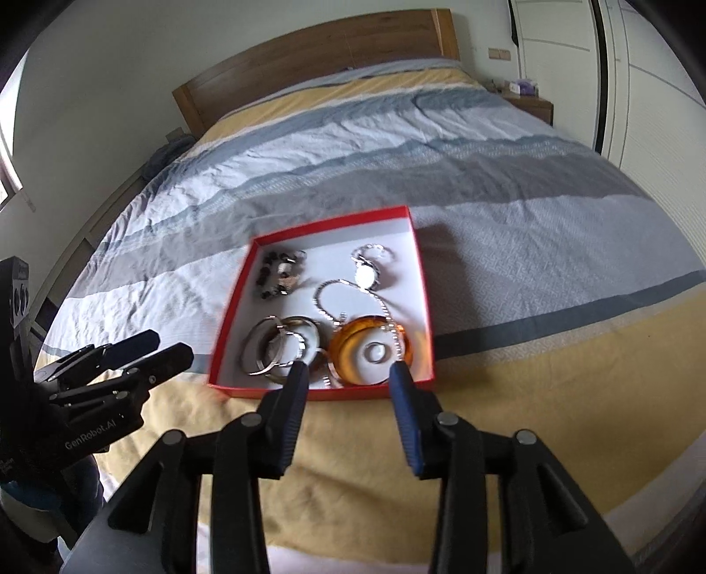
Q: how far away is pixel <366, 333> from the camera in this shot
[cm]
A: Roughly 25.5 centimeters.
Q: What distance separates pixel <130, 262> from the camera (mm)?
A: Roughly 536 millimeters.
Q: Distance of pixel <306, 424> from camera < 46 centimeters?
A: Yes.
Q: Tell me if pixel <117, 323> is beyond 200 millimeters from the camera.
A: Yes.
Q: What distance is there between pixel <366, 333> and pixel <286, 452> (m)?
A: Roughly 0.189 meters.
